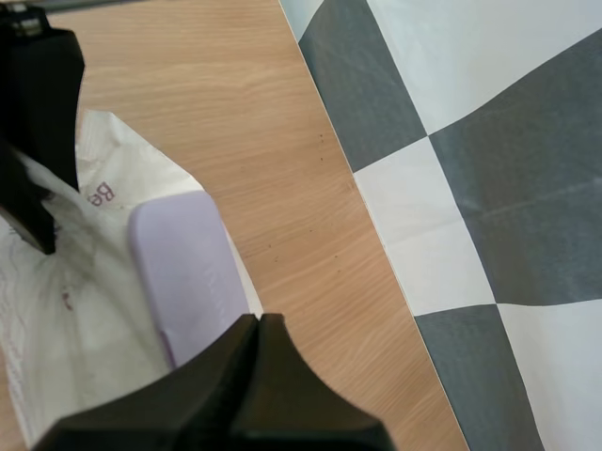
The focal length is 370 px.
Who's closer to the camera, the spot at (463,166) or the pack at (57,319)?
The pack at (57,319) is nearer the lens.
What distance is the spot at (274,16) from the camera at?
35.7 centimetres, roughly.
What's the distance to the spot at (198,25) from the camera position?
It's roughly 30.3 centimetres from the lens.
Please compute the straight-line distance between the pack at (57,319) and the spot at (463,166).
That's roughly 28.8 centimetres.
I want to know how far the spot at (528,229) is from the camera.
The camera is 26.5 centimetres from the spot at (528,229).
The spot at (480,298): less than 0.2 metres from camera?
No
